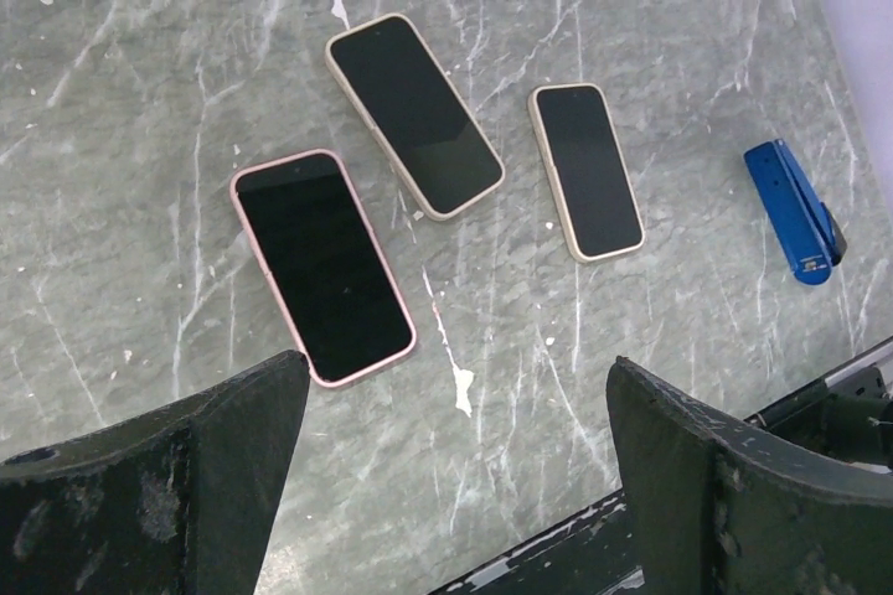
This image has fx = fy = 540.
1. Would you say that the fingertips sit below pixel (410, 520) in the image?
no
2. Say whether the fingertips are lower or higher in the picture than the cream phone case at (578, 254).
lower
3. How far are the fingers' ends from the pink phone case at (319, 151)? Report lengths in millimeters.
263 mm
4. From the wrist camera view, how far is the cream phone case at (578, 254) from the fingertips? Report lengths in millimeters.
307 mm
